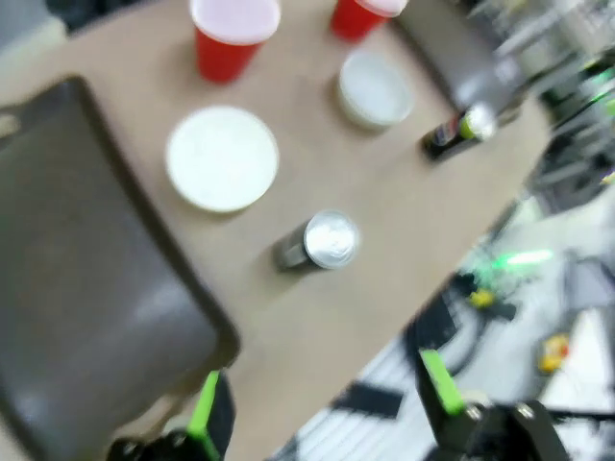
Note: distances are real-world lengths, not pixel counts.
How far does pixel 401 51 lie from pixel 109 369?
1.893 ft

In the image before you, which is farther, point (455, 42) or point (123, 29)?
point (455, 42)

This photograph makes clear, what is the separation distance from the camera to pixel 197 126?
33.5cm

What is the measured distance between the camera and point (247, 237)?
373 mm

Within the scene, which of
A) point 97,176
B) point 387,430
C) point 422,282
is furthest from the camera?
point 387,430

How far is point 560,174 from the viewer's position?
4.712 ft

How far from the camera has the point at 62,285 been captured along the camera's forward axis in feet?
0.943

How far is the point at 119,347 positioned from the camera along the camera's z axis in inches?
11.90

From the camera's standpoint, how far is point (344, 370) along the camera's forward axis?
15.35 inches

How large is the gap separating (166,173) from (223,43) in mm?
148

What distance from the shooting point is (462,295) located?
64.4 centimetres

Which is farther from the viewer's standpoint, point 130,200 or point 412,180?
point 412,180

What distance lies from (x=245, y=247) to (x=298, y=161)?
118mm

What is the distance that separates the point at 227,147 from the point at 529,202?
766 mm

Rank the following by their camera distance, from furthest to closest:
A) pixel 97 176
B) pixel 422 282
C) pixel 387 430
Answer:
pixel 387 430
pixel 422 282
pixel 97 176

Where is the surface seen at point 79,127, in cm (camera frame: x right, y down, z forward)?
(-23.8, -11.9, 30.9)

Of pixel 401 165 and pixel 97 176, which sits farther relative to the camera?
pixel 401 165

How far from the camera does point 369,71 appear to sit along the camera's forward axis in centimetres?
43.3

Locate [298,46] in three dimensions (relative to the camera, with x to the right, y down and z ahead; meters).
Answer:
(-0.002, -0.254, 0.414)

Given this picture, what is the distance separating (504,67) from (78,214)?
73.9 centimetres

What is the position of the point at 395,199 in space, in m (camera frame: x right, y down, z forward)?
(0.124, -0.051, 0.442)

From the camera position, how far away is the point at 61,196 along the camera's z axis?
11.68 inches

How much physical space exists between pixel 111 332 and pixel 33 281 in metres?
0.098
